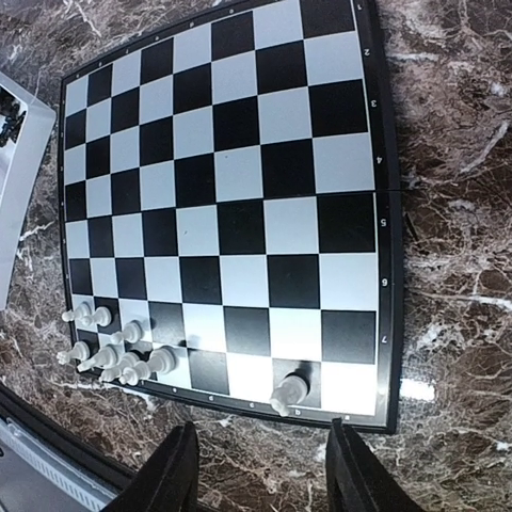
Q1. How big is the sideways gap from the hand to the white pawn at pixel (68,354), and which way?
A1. 166 mm to the left

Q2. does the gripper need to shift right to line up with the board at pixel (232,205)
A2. no

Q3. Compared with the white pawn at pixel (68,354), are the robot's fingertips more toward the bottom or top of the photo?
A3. bottom

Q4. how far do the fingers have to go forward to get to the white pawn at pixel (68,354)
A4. 151 mm

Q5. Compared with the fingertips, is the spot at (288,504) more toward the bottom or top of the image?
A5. bottom

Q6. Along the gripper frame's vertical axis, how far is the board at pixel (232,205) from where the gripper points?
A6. 21 mm up

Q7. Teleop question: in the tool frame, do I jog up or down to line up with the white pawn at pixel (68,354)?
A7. down

